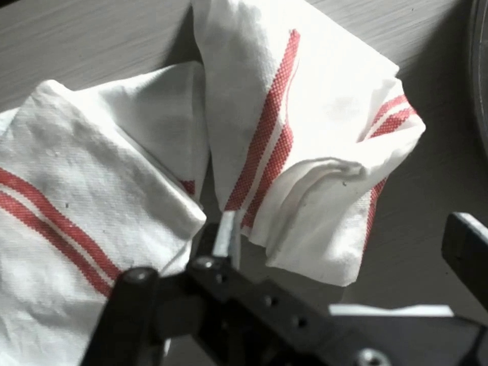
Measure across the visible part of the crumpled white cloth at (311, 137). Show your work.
Real size: about 13.4 cm
Edges: (211, 151), (422, 122)
Size in pixels = sqrt((422 - 211)^2 + (151 - 122)^2) = 213 px
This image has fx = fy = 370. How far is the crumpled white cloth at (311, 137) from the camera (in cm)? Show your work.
Distance = focal length * real size / size in pixels = 370 * 13.4 / 213 = 23.3 cm
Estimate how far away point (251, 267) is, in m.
0.29
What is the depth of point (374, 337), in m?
0.09
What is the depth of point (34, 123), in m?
0.25
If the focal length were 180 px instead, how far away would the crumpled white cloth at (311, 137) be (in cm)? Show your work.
Distance = focal length * real size / size in pixels = 180 * 13.4 / 213 = 11.3 cm
